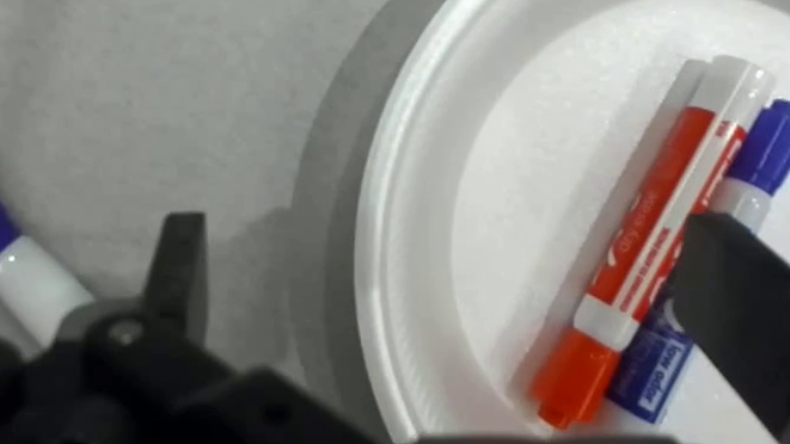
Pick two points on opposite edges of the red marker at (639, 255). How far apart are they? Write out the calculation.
Actual size ≈ 12.0 cm
Endpoints: (549, 422), (746, 62)
Size in pixels = √((746 − 549)² + (422 − 62)²) = 410 px
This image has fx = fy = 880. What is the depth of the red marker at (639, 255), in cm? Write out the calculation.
Depth = focal length × actual size / size in pixels = 880 × 12.0 / 410 = 25.8 cm
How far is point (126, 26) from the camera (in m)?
0.25
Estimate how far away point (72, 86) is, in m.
0.25
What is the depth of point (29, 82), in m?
0.25
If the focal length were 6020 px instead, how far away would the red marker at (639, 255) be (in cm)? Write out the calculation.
Depth = focal length × actual size / size in pixels = 6020 × 12.0 / 410 = 176.2 cm
